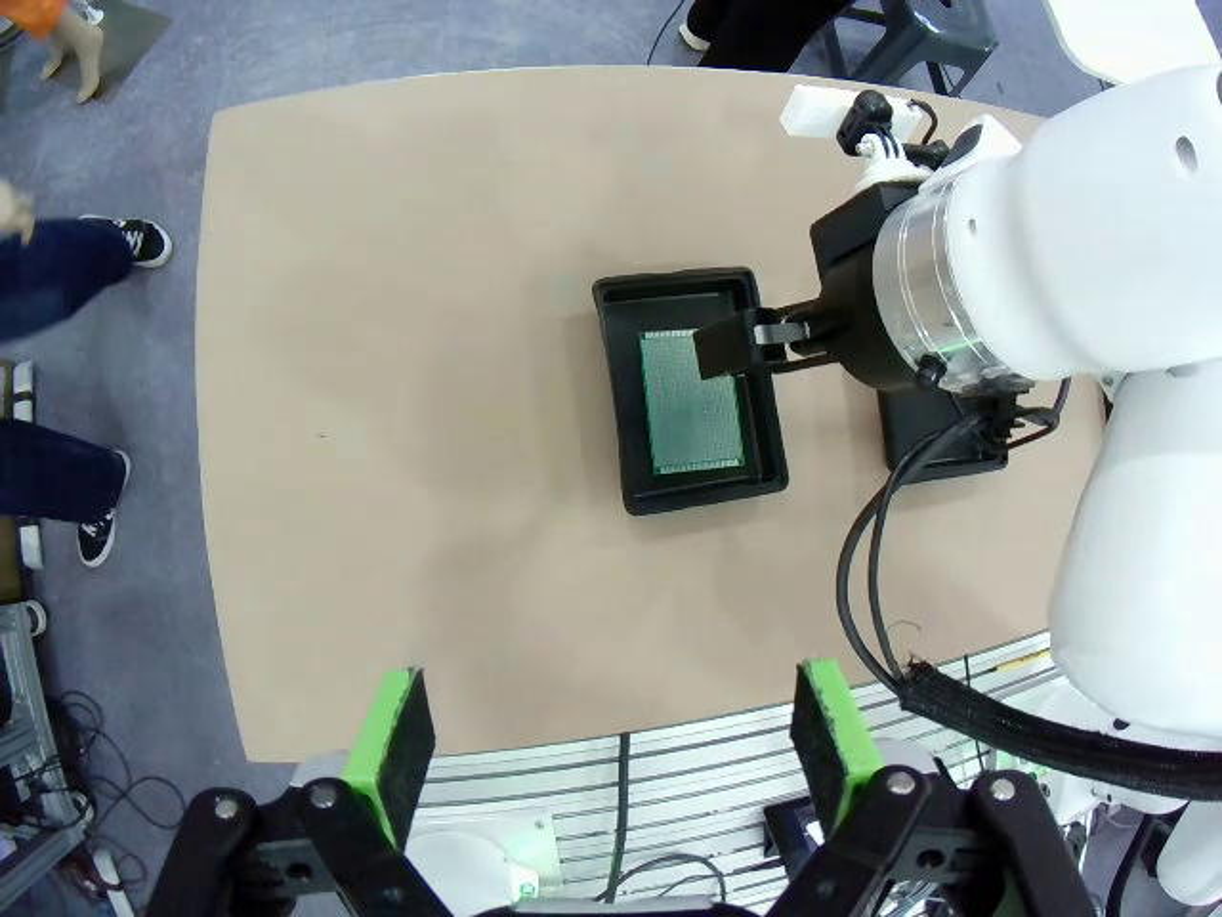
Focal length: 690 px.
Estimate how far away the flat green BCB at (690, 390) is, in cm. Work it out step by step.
Real size ~ 11.8 cm
Endpoints: (684, 332), (699, 470)
Size in pixels = sqrt((699 - 684)**2 + (470 - 332)**2) = 139 px
Distance from the camera = focal length * real size / size in pixels = 690 * 11.8 / 139 = 58.6 cm
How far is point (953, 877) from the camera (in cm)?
8.5
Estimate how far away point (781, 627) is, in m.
0.58
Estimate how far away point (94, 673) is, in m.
1.26
